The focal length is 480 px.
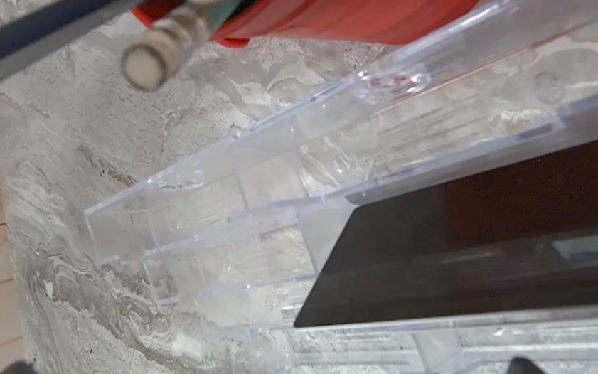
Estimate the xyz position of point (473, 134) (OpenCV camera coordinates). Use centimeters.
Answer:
(6.9, -2.1, 19.5)

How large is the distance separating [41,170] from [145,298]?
187 mm

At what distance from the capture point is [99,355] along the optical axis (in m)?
0.437

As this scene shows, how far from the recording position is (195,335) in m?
0.339

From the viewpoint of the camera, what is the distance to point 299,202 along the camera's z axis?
0.254m

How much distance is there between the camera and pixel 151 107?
328mm

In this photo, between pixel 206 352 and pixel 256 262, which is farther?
pixel 206 352

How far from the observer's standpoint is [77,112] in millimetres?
397

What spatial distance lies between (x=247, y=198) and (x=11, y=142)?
1.181ft

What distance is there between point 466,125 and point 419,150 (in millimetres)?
23

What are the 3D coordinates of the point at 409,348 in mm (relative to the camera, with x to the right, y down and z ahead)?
(49, 67, 233)

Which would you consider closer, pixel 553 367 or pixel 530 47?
pixel 530 47

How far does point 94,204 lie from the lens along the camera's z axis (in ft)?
1.313

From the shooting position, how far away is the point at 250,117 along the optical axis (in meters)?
0.270

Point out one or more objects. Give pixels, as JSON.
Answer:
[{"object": "black plastic card", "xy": [483, 234]}]

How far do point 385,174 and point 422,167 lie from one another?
1.9 centimetres

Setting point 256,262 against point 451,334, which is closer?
point 451,334

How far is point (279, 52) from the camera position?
0.812 ft
